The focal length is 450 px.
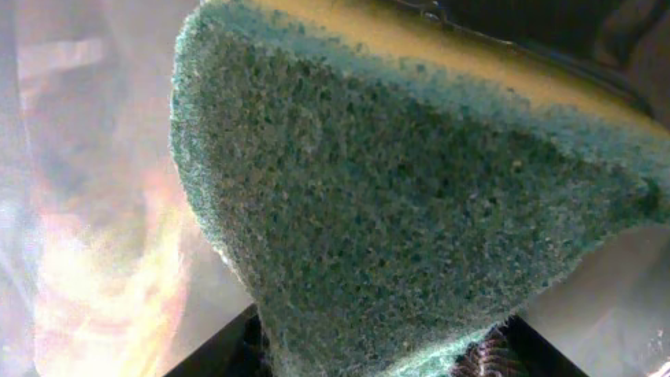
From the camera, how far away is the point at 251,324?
0.083 m

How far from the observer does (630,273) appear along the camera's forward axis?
3.51 inches

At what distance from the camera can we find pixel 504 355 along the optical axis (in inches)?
2.87

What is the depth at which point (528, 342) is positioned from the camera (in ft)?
0.238

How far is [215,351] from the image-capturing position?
0.241ft

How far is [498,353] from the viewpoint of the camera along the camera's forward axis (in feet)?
0.247

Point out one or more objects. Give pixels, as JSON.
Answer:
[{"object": "green-and-yellow sponge", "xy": [403, 169]}]

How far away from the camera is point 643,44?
6.8 centimetres

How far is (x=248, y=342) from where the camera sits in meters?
0.079
